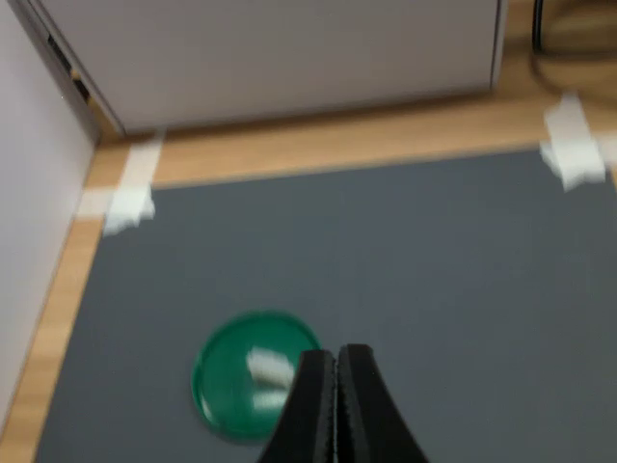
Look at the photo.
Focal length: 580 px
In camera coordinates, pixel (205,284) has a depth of 435 millimeters.
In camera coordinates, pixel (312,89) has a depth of 492 millimeters.
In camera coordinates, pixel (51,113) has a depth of 474 millimeters.
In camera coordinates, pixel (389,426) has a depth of 136 millimeters.
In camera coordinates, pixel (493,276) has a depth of 392 millimeters.
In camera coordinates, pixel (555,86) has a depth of 479 millimeters.
